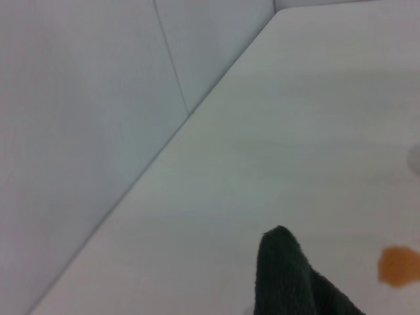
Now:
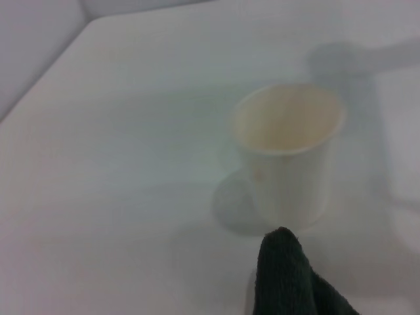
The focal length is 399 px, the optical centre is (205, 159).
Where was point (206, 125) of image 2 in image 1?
[393, 105]
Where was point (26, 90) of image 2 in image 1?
[231, 66]
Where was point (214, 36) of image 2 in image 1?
[398, 33]
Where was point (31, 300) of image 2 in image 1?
[260, 205]
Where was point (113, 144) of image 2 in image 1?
[310, 112]
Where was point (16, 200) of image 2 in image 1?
[237, 142]
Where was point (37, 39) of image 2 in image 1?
[243, 25]
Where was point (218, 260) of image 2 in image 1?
[409, 202]
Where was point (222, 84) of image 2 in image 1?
[408, 74]
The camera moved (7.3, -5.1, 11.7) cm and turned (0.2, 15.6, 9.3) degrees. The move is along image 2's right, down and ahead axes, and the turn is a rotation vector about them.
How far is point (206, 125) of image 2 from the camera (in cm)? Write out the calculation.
In image 1: (393, 105)
Lens distortion: small
Without the rotation = (393, 105) rotated by (-0.2, -15.6, -9.3) degrees = (263, 92)
Shift in x = 263 - 206 = 57 px
Pixels from centre = 263 - 205 = 58 px
Depth = (focal length * move right - pixels from centre * move ahead) / shift = (399 * 7.3 - 58 * 11.7) / 57 = (2912.7 - 678.6) / 57 = 2234.1 / 57 = 39.2 cm
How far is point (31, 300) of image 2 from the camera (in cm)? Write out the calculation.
In image 1: (260, 205)
Lens distortion: small
Without the rotation = (260, 205) rotated by (-0.2, -15.6, -9.3) degrees = (158, 206)
Shift in x = 158 - 31 = 127 px
Pixels from centre = 158 - 205 = -47 px
Depth = (focal length * move right - pixels from centre * move ahead) / shift = (399 * 7.3 - (-47) * 11.7) / 127 = (2912.7 - (-549.9)) / 127 = 3462.6 / 127 = 27.3 cm
